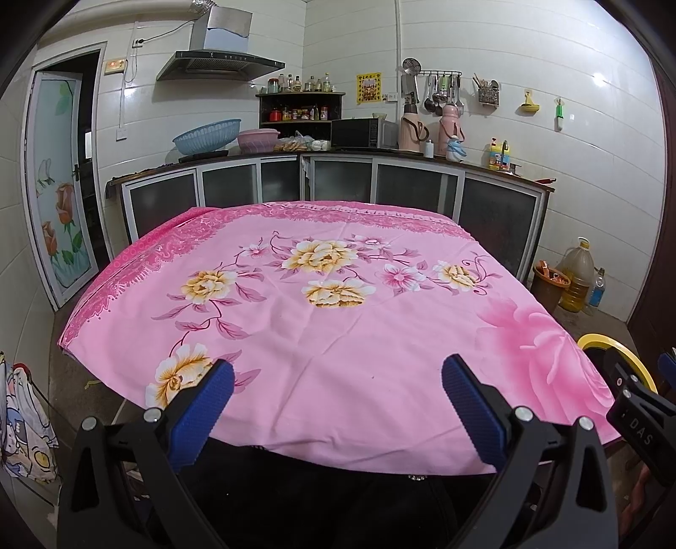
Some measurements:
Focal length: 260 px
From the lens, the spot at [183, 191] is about 1.308 m away.
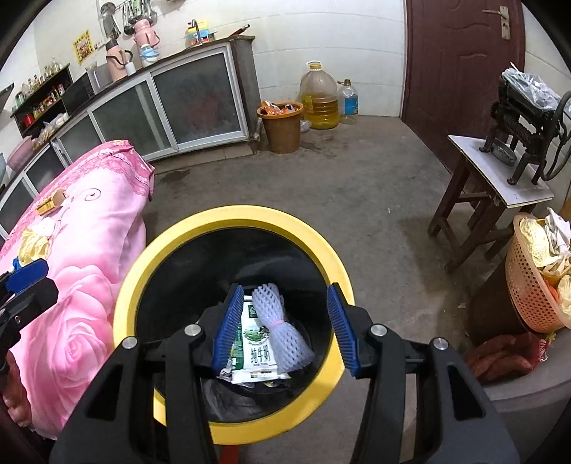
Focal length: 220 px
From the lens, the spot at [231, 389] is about 0.327 m away.
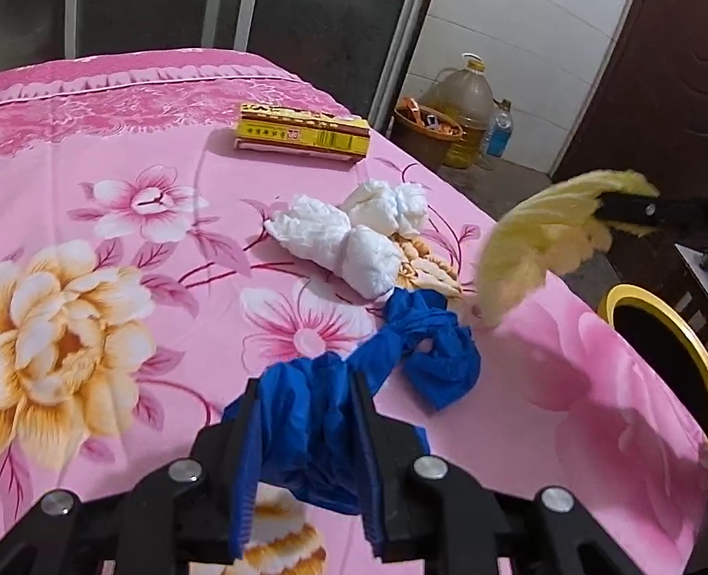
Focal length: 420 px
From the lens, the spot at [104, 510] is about 0.065 m away.
